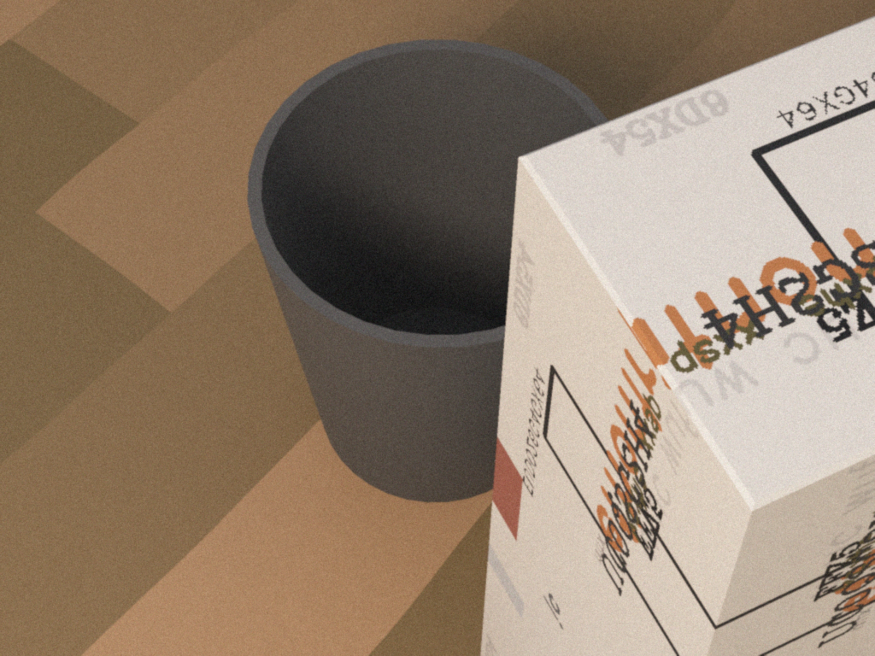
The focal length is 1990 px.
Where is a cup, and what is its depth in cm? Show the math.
Pixel: (405, 247)
Opposite edges: (333, 447), (460, 41)
Size in pixels = √((460 − 333)² + (447 − 41)²) = 425 px
Real size ≈ 10.5 cm
Distance from the camera = focal length × real size / size in pixels = 1990 × 10.5 / 425 = 49.2 cm
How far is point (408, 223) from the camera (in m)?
0.489
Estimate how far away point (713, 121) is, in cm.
30.5
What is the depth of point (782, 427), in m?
0.276
